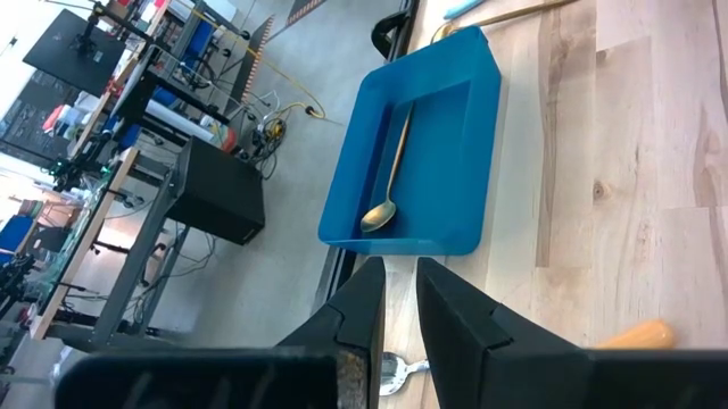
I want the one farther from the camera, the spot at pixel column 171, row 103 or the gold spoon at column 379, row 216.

the spot at pixel column 171, row 103

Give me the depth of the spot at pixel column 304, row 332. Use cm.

6.3 cm

